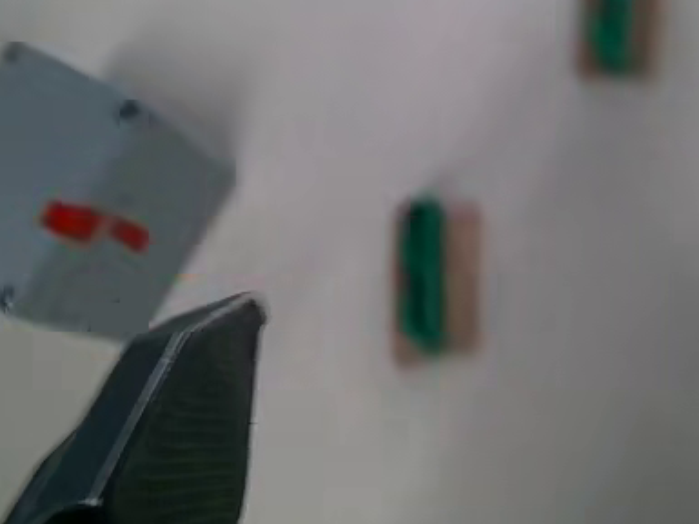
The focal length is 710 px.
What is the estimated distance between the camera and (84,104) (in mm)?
224

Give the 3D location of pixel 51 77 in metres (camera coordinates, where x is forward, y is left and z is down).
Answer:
(0.231, 0.092, -0.058)

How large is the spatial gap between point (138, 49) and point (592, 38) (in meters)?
0.183

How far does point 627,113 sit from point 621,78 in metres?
0.013

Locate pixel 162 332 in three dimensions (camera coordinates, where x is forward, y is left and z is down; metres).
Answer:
(0.087, 0.022, 0.008)

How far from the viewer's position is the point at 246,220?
25.4cm

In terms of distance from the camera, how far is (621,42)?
0.726 feet

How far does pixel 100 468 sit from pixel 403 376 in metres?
0.150

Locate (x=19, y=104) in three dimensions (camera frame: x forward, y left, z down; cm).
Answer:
(23.4, 10.3, -5.0)

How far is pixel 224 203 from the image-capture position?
260 millimetres

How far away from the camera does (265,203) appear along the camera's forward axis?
254 mm

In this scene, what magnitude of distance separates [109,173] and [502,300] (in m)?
0.122

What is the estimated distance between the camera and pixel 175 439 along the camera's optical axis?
0.077 meters

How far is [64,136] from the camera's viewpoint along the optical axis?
22.5 cm

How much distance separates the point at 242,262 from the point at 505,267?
9.1cm

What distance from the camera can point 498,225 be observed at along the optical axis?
21.8 cm

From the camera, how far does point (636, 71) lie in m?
0.216
